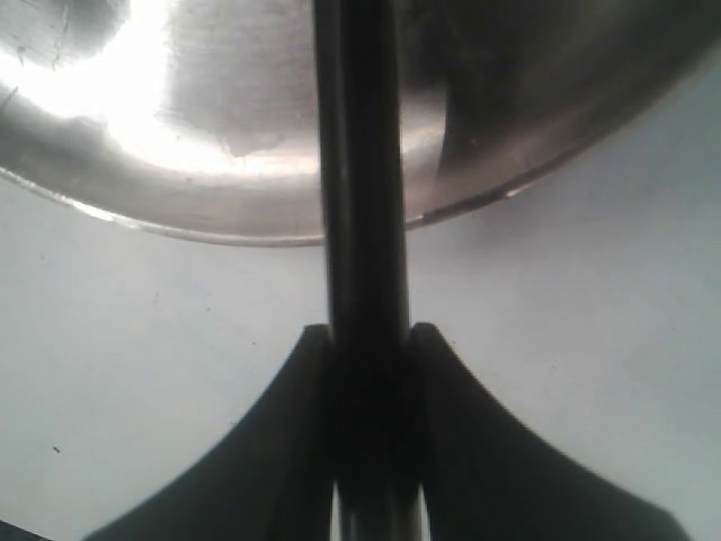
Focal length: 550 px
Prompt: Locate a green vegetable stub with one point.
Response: Green vegetable stub not visible

Prompt: Point to the table.
Response: (148, 373)

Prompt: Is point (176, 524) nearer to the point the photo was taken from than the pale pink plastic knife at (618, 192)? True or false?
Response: Pale pink plastic knife not visible

